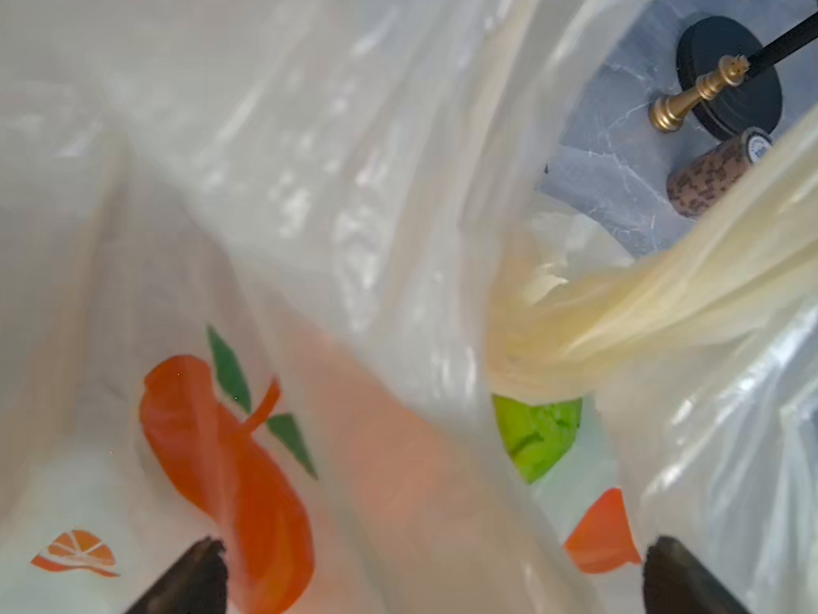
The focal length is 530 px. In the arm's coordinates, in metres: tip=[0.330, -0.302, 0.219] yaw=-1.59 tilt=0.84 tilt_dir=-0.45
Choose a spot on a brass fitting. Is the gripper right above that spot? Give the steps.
Brass fitting: pixel (670, 109)
Going straight down, the gripper lands at: (274, 478)
Offset right in the picture ≈ 0.285 m
Offset up in the picture ≈ 0.253 m
Picture right, in the arm's axes = (cos(yaw), sin(yaw)) = (cos(-1.59), sin(-1.59)) = (-0.019, -1.000)
Picture up, in the arm's axes = (-sin(yaw), cos(yaw)) = (1.000, -0.019)
Move = offset right * picture right + offset up * picture up = 0.285 * (-0.019, -1.000) + 0.253 * (1.000, -0.019) = (0.248, -0.290) m
New position = tip + move = (0.330, -0.302) + (0.248, -0.290) = (0.578, -0.592) m
Length of the move = sqrt(0.248^2 + (-0.290)^2) = 0.382 m
Lined up (within 0.02 m)? 0.382 >= 0.02, so no
